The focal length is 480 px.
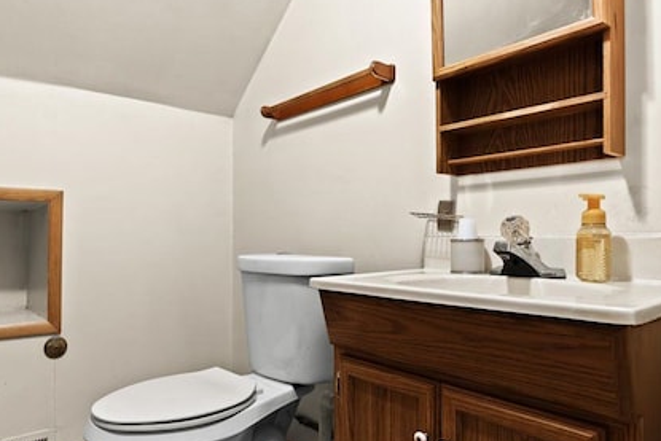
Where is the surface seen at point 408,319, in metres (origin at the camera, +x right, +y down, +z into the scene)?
(0.15, 0.20, 1.00)

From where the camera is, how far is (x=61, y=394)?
1.74 m

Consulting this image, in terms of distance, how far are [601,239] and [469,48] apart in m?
0.63

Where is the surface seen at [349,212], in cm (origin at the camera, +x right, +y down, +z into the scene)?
(6, -3, 179)

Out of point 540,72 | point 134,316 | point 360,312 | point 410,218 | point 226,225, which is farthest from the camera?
point 226,225

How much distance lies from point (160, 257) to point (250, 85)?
0.91 meters

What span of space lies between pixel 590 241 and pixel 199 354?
168cm

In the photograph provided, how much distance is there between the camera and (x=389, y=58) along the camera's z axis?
1.67m

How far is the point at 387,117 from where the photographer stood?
1.67 m

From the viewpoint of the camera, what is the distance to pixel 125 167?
1.98 m

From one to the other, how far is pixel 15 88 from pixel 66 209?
0.49 metres

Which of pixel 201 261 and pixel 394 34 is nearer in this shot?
pixel 394 34

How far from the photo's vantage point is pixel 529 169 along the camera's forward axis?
1355 millimetres

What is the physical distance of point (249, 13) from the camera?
203 centimetres

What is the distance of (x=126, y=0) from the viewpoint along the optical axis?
69.3 inches

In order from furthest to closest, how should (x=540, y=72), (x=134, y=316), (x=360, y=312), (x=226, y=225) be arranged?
(x=226, y=225) → (x=134, y=316) → (x=540, y=72) → (x=360, y=312)

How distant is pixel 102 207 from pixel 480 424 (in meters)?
1.63

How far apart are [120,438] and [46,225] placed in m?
1.04

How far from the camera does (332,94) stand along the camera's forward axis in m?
1.80

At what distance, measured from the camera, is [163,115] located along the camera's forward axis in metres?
2.11

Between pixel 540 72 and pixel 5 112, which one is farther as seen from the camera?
pixel 5 112

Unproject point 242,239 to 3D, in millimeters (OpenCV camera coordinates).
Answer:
(-428, 94, 2256)
